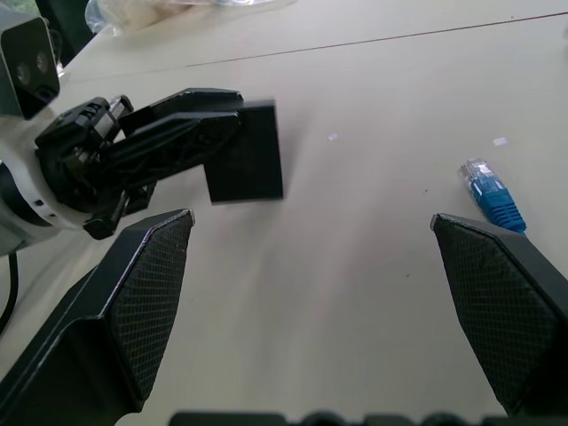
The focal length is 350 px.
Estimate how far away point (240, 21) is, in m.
0.46
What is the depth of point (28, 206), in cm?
17.4
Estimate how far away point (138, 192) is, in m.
0.19
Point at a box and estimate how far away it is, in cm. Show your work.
Location: (243, 150)
Edge pixels: (215, 154), (279, 149)
Size in the image = √((279 - 215)² + (154 - 149)²) = 64 px
True size ≈ 3.4 cm
Distance = focal length · true size / size in the image = 350 · 3.4 / 64 = 18.6 cm
